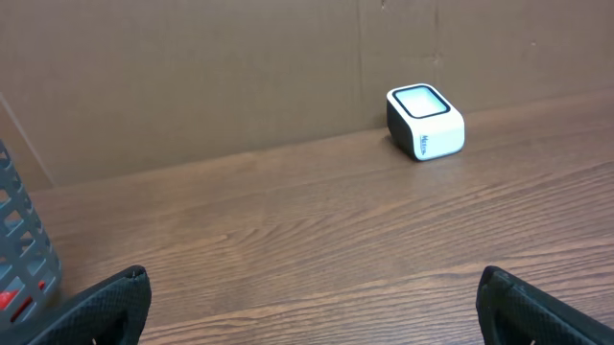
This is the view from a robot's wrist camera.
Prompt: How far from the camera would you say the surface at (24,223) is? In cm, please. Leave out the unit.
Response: 24.6

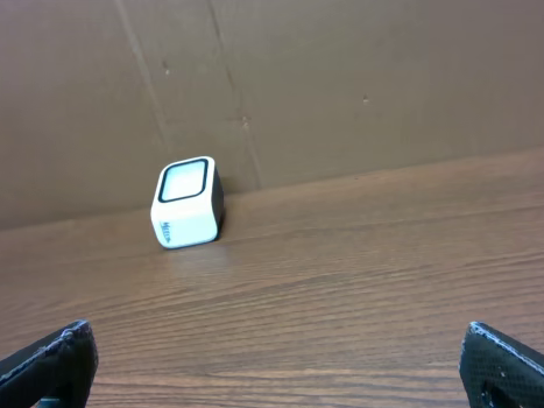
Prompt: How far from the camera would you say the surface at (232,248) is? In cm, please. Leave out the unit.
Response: 51.0

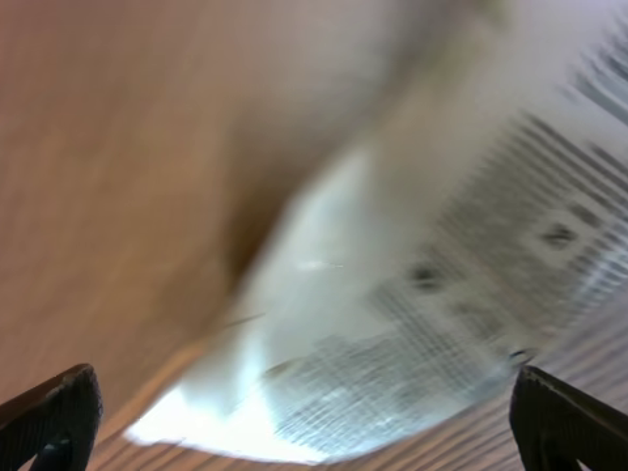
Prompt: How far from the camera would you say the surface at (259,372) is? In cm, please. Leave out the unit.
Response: 16.5

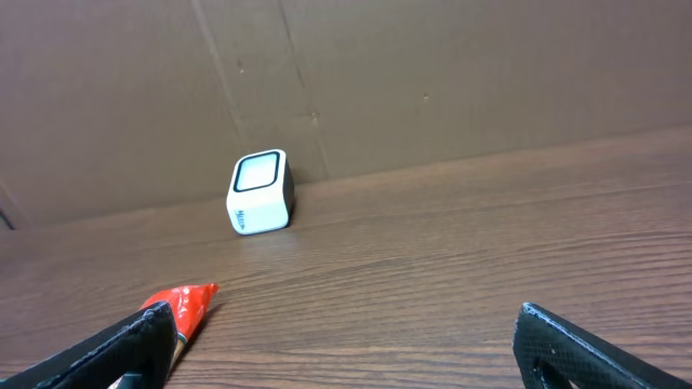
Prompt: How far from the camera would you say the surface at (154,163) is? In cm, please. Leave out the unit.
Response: 72.2

